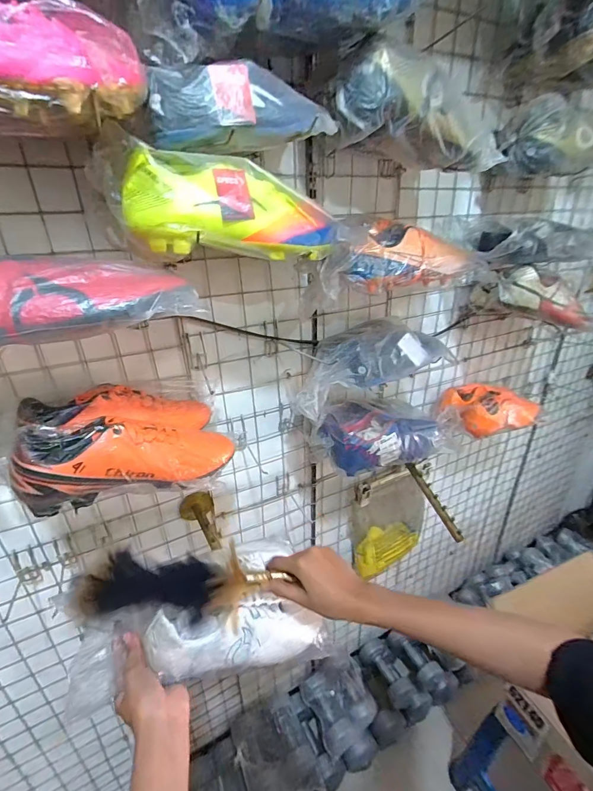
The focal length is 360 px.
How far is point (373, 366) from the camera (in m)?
0.614
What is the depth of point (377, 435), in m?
0.680
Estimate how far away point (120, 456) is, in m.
0.458
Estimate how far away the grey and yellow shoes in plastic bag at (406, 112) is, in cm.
49.2
